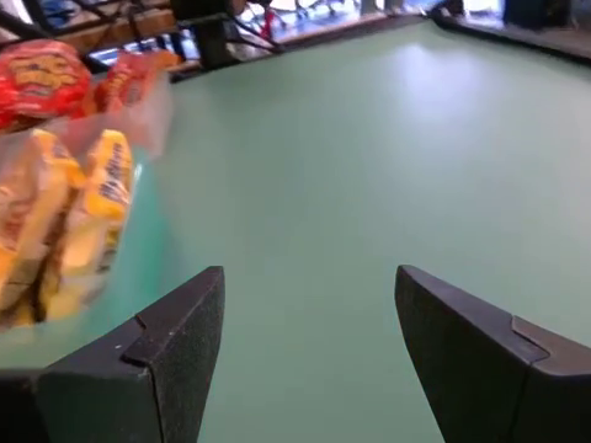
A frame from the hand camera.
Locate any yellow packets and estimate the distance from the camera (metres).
(37, 234), 0.23m
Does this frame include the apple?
nope
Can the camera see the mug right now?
nope
